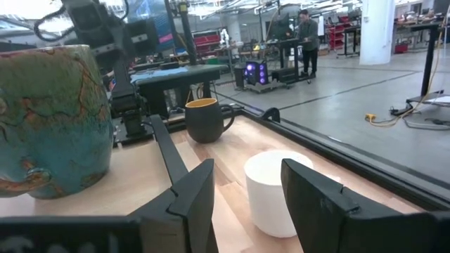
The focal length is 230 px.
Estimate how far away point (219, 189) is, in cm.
41.9
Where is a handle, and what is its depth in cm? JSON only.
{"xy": [228, 125], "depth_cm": 69.4}
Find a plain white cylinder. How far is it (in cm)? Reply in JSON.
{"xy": [271, 217], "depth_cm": 29.2}
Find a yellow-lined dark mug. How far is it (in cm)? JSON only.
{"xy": [205, 126], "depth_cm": 59.9}
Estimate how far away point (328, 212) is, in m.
0.065
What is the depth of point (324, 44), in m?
6.096
